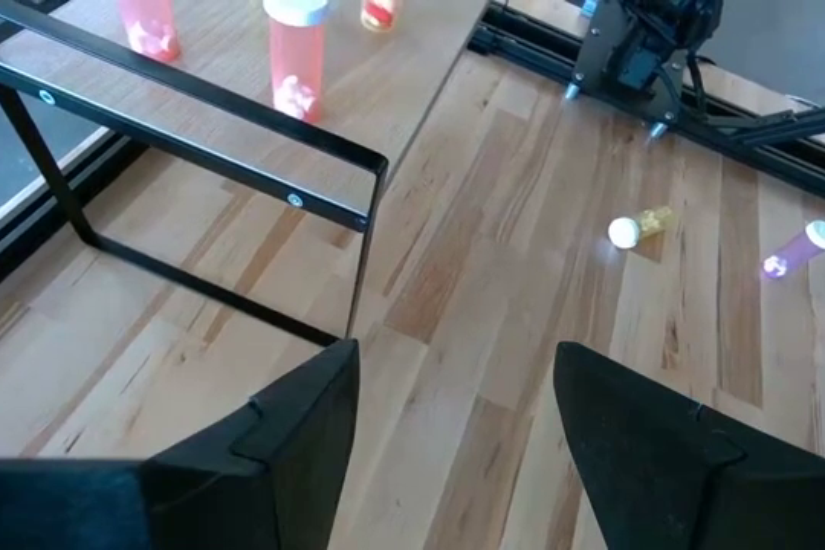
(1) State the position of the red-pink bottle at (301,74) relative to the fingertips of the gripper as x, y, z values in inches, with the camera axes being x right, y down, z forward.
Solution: -2.6, -4.5, 4.8
